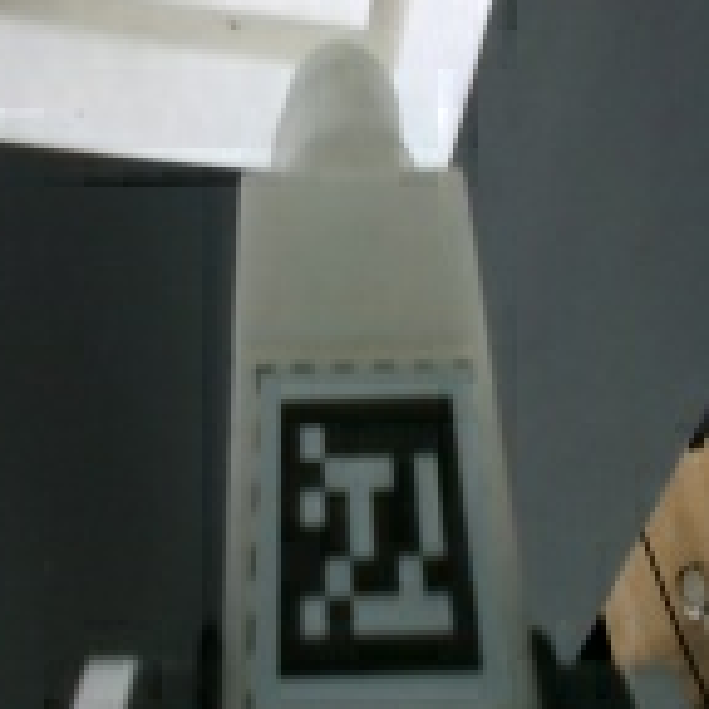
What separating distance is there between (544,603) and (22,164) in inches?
10.46

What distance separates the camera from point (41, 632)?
1.092 ft

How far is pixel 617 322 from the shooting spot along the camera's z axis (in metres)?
0.293

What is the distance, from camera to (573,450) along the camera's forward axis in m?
0.327

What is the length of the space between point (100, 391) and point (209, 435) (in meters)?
0.041

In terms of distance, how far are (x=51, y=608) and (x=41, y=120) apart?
18.1cm

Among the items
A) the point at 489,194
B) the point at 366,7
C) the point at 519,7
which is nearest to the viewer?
the point at 366,7

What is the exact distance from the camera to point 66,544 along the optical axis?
0.306m

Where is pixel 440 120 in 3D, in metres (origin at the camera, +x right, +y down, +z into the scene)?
(0.022, -0.033, 0.194)

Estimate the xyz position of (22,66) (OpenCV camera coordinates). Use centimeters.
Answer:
(-7.4, -3.6, 17.1)

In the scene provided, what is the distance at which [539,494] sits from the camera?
338 millimetres

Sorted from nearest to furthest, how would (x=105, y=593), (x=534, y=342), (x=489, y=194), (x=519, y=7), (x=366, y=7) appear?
(x=366, y=7), (x=519, y=7), (x=489, y=194), (x=534, y=342), (x=105, y=593)

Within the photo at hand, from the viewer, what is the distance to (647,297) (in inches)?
11.40

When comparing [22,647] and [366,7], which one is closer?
[366,7]

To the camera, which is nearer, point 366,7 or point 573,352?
point 366,7

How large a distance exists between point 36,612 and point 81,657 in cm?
2.8

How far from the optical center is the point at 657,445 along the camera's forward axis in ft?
1.096

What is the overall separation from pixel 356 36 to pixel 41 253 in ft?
0.367

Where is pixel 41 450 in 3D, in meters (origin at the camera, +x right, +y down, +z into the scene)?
(-0.113, 0.019, 0.279)

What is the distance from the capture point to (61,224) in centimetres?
23.2

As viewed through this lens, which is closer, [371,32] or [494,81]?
[371,32]

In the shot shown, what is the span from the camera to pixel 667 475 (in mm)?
346
